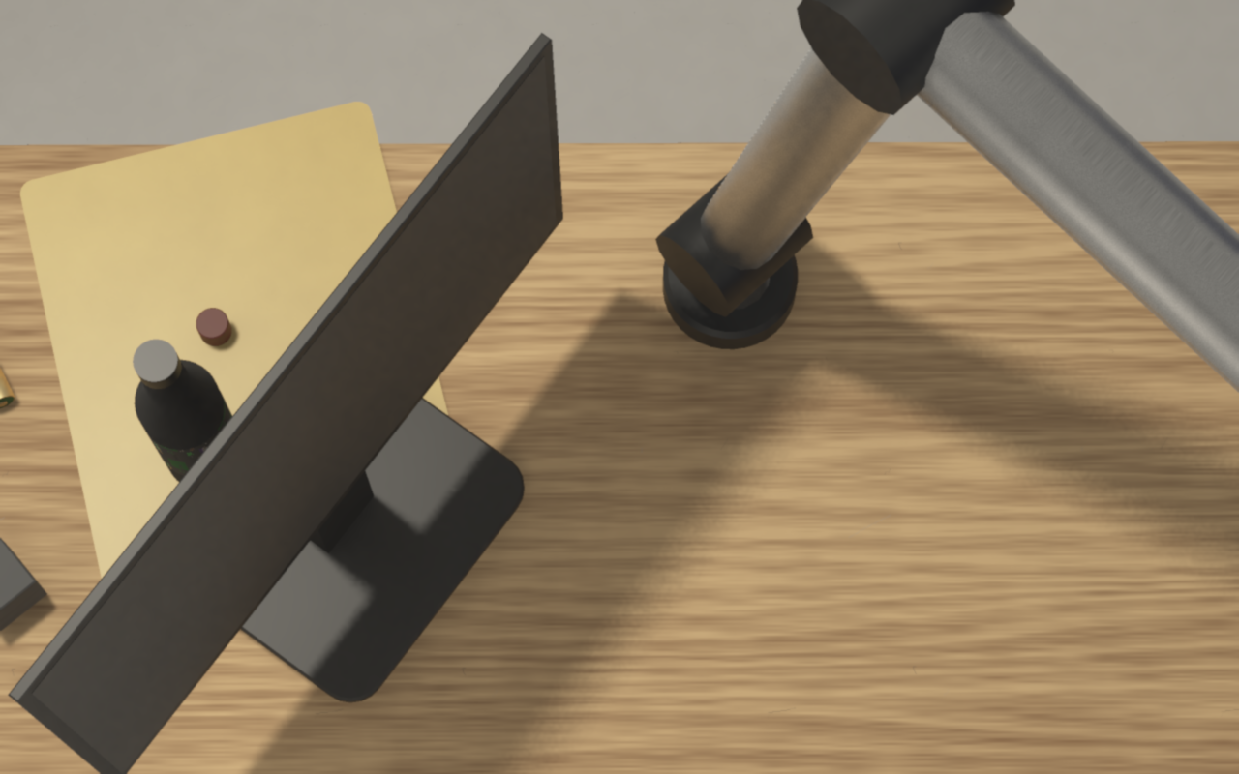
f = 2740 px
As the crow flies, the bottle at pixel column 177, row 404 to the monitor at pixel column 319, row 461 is 0.14 m.
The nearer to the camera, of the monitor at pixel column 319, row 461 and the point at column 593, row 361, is the monitor at pixel column 319, row 461.
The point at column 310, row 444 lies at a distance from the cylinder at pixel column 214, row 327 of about 0.33 m.
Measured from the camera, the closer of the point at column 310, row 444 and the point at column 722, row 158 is the point at column 310, row 444.
